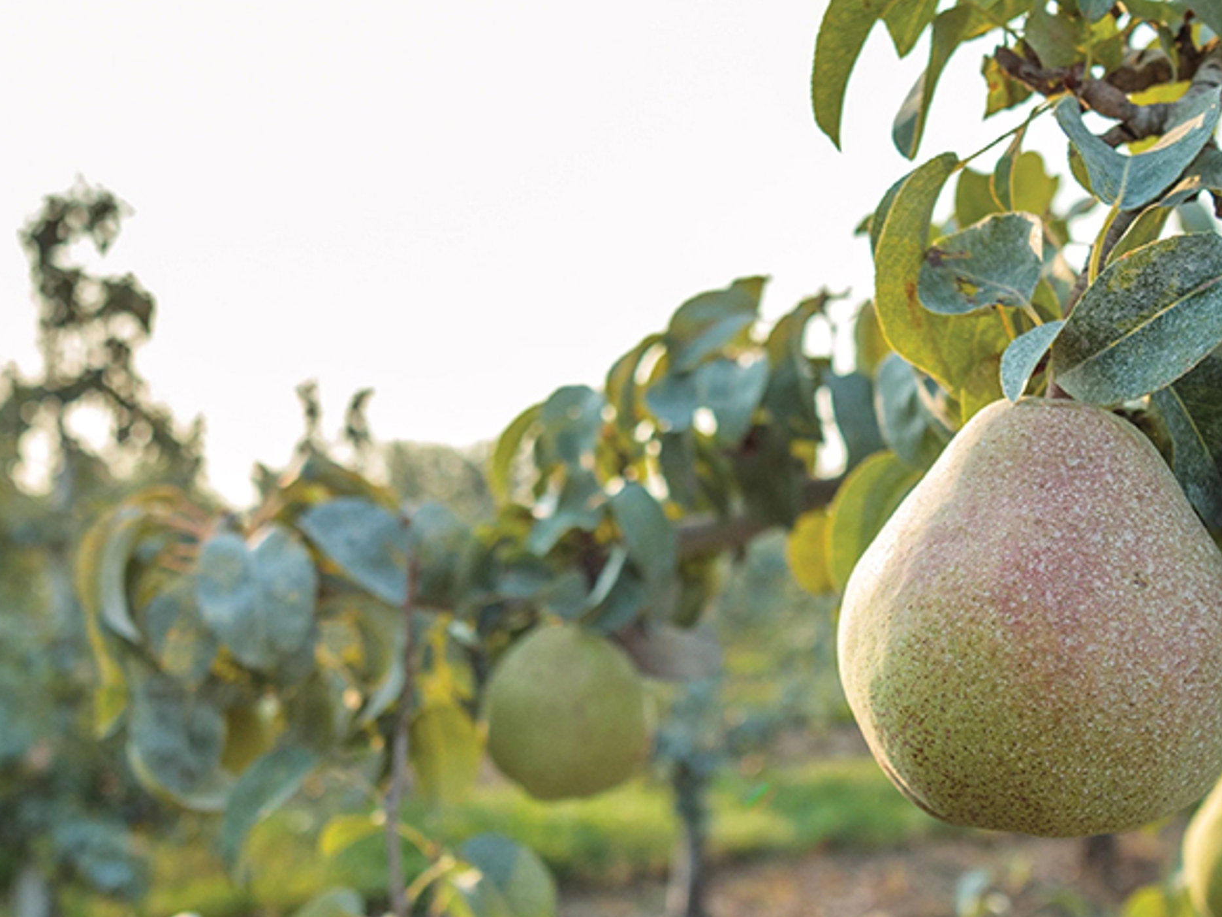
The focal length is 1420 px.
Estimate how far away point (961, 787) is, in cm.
29.3
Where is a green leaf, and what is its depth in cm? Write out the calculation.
Pixel: (907, 263)
Opposite edges: (907, 356), (914, 168)
Size in pixels = sqrt((914 - 907)^2 + (356 - 168)^2) = 188 px
True size ≈ 4.3 cm
Distance = focal length * true size / size in pixels = 1420 * 4.3 / 188 = 32.5 cm
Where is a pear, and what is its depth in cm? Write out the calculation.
Pixel: (1045, 632)
Opposite edges: (1019, 401), (1070, 833)
Size in pixels = sqrt((1070 - 1019)^2 + (833 - 401)^2) = 435 px
True size ≈ 8.9 cm
Distance = focal length * true size / size in pixels = 1420 * 8.9 / 435 = 29.1 cm
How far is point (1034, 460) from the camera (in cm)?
30.0
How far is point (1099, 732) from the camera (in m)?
0.283
